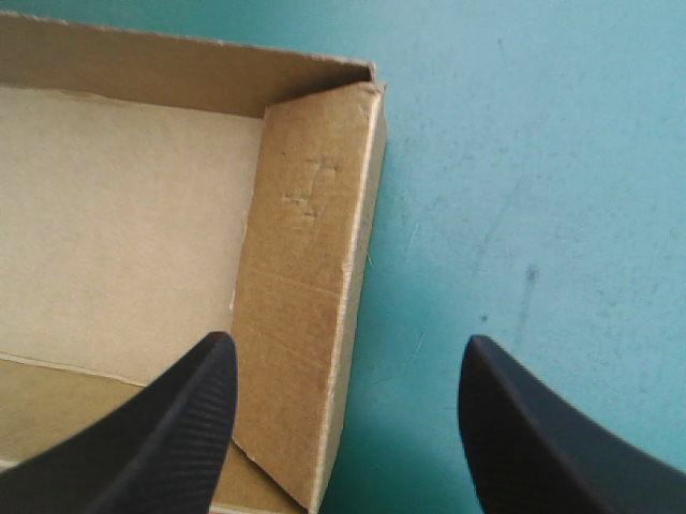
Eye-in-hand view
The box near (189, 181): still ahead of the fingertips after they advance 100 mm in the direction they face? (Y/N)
Y
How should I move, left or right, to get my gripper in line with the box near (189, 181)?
left
